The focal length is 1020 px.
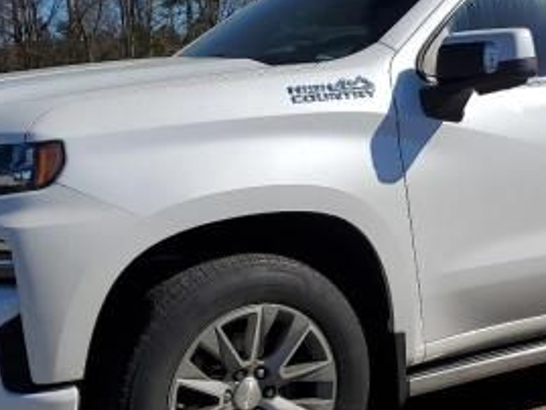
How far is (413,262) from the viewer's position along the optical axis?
135 inches

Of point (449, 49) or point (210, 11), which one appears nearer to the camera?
point (449, 49)

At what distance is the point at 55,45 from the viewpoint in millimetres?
63186

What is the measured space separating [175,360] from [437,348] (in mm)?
1012

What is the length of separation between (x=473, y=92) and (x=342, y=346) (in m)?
0.99

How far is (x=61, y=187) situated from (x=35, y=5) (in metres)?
63.7

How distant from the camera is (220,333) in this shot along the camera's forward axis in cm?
313

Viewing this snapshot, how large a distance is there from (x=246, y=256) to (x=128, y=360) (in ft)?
1.59

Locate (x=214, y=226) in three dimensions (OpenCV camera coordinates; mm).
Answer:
(-178, 67, 3190)

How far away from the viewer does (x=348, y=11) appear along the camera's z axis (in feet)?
12.9

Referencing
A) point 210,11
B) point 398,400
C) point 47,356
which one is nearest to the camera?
point 47,356

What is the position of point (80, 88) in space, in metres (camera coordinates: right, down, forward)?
(-0.58, -0.35, 3.23)

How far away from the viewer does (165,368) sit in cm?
302

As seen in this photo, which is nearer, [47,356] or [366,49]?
[47,356]

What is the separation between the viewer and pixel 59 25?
209 feet

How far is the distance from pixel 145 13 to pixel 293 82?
59875 millimetres

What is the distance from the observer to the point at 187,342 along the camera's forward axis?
10.0ft

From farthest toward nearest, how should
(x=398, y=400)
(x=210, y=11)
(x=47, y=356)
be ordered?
(x=210, y=11) > (x=398, y=400) > (x=47, y=356)

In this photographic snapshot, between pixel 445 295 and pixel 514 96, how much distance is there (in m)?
0.77

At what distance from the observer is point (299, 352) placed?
329 cm

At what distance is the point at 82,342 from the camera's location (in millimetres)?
2943

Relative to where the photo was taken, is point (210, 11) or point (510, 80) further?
point (210, 11)

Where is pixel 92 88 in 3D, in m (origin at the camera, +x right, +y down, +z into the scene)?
(-0.54, -0.35, 3.21)
